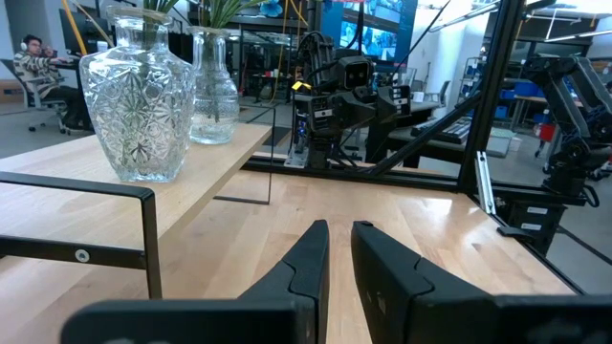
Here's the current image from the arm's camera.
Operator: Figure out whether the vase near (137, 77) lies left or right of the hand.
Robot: I'm going with left.
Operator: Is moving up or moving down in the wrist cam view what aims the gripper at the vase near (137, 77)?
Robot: Up, in its own frame.
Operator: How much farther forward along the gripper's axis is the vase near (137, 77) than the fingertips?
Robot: Roughly 12.5 cm ahead of the tips.
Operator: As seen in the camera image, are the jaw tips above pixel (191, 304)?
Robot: Yes.
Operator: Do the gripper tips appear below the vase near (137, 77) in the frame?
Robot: Yes.
